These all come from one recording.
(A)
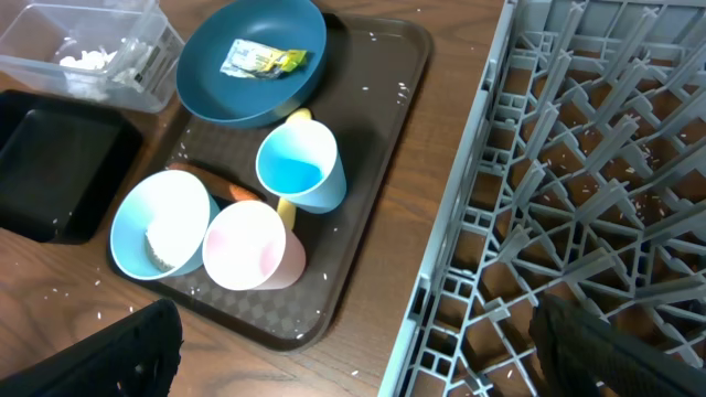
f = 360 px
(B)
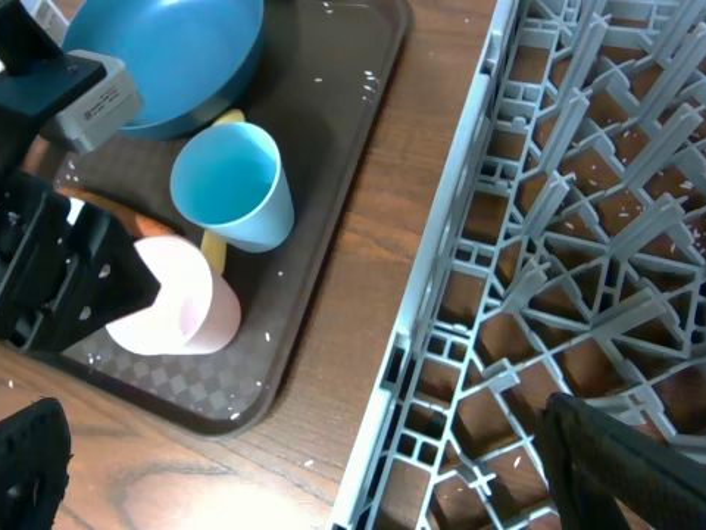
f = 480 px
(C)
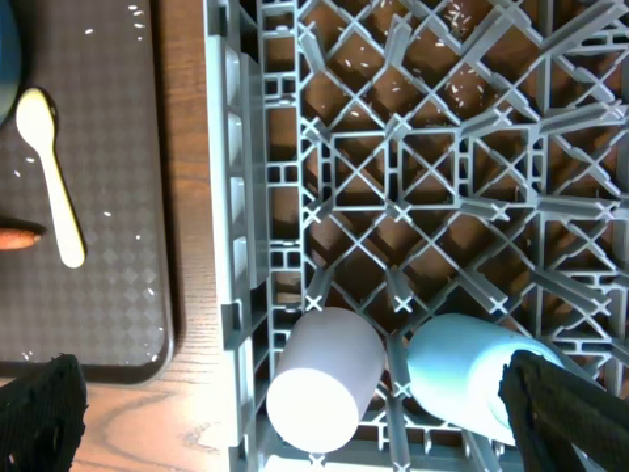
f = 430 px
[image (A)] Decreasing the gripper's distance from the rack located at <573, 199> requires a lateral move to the right.
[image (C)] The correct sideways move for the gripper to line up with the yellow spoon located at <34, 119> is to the left.
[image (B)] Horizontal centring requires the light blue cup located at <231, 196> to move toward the right.
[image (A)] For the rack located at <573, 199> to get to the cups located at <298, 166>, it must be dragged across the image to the left.
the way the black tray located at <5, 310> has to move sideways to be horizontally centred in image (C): right.
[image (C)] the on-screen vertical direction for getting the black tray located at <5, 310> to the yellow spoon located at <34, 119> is up
